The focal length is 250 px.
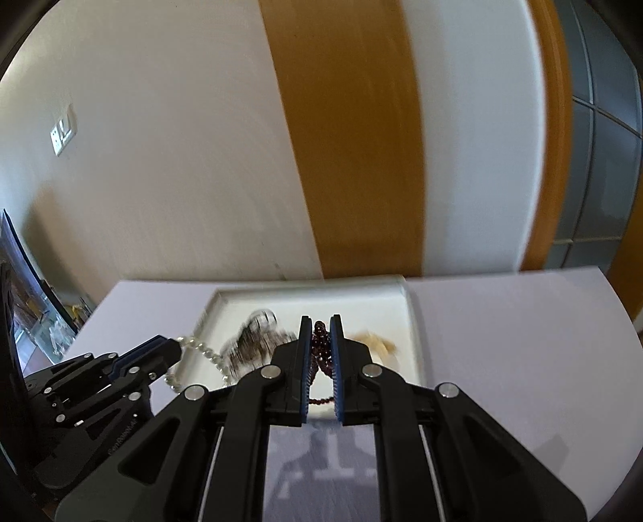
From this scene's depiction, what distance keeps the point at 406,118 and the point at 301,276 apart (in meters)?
0.309

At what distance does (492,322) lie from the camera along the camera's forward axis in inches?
10.41

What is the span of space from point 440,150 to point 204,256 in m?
0.446

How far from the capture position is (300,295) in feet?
1.208

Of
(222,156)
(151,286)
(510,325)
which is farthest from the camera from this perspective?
(151,286)

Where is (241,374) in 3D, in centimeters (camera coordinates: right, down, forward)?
(-10.1, 14.1, 27.7)

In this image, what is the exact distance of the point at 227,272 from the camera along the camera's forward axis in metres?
0.466

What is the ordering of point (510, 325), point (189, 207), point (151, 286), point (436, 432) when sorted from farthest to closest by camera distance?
point (151, 286)
point (189, 207)
point (510, 325)
point (436, 432)

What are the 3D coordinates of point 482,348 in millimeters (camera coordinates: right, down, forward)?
(195, 105, 242)

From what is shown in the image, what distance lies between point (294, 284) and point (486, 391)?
29.9 centimetres

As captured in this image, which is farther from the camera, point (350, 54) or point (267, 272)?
point (267, 272)

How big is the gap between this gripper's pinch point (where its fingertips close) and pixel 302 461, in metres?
0.169

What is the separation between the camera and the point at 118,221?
1.440ft

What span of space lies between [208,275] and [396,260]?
1.216ft

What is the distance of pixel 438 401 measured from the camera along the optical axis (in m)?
0.063

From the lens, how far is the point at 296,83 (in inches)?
9.29

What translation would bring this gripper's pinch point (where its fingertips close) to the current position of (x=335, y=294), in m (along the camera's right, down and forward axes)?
(0.018, 0.010, 0.230)

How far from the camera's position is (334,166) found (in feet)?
0.975

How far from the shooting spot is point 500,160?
0.255 meters

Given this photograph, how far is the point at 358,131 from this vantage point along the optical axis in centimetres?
26.4

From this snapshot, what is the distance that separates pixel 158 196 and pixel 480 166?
1.763 ft

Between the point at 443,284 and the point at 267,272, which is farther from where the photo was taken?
the point at 267,272

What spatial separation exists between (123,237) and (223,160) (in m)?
0.379

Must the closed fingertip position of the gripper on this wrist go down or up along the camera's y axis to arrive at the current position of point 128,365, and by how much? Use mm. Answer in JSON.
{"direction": "down", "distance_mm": 27}

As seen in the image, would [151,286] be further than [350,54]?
Yes

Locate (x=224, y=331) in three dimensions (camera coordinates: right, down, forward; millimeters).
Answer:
(-147, 105, 343)

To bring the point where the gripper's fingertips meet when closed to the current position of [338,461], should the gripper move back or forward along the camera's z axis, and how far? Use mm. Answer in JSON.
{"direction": "forward", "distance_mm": 50}
